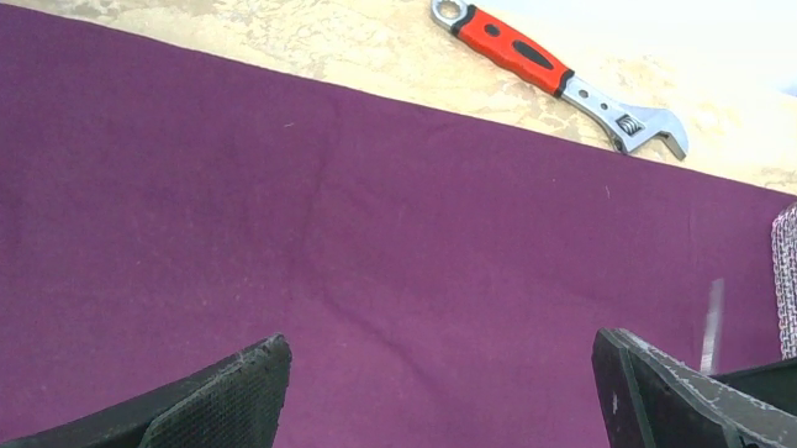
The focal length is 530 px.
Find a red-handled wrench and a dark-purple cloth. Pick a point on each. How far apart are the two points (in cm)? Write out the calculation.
Red-handled wrench: at (632, 122), depth ≈ 45.7 cm
Dark-purple cloth: at (206, 203), depth ≈ 36.2 cm
Offset in the image plane ≈ 32.9 cm
Depth offset = 45.7 − 36.2 = 9.5 cm
Distance = √(offset in the image plane² + depth offset²) = √(32.9² + 9.5²) = 34.2 cm
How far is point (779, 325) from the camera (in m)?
0.438
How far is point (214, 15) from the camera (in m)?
0.409
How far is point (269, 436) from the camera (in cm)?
12.9
